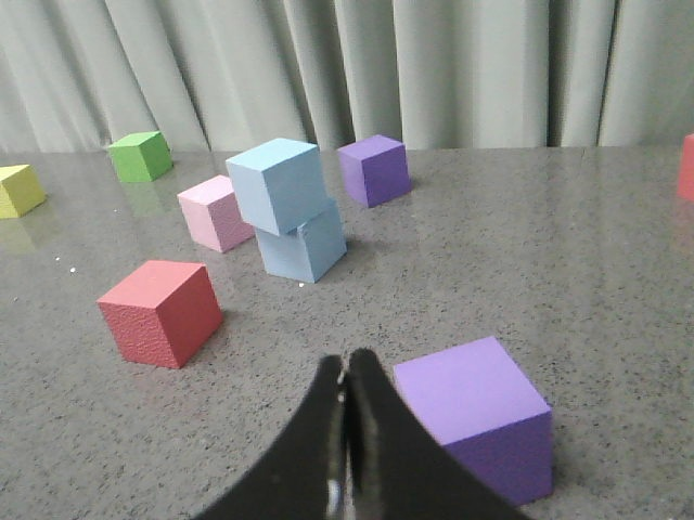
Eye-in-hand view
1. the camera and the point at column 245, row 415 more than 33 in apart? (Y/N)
N
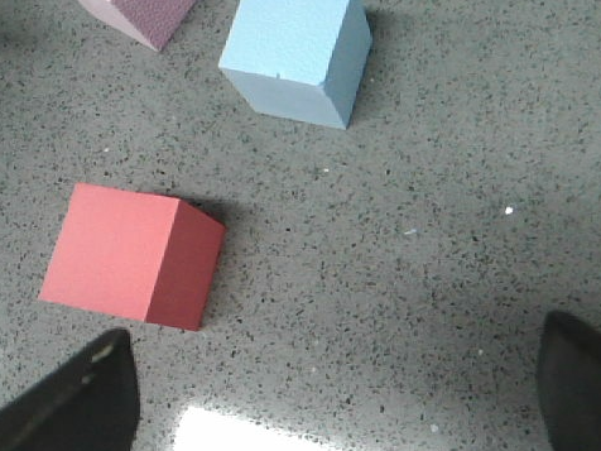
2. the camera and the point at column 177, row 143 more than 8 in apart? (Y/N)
Y
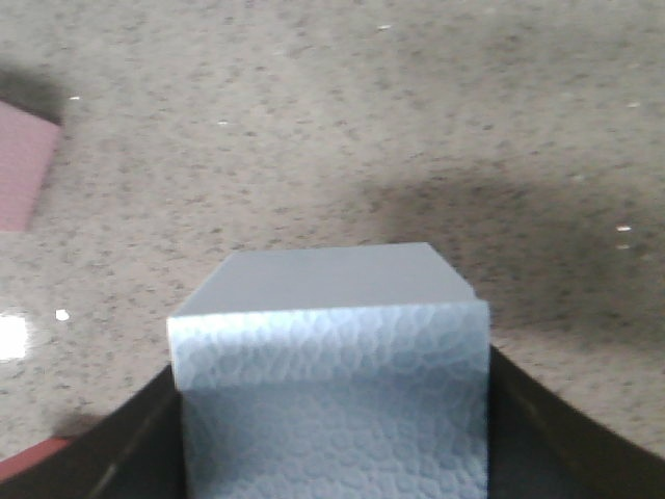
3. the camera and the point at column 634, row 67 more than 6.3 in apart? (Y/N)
Y
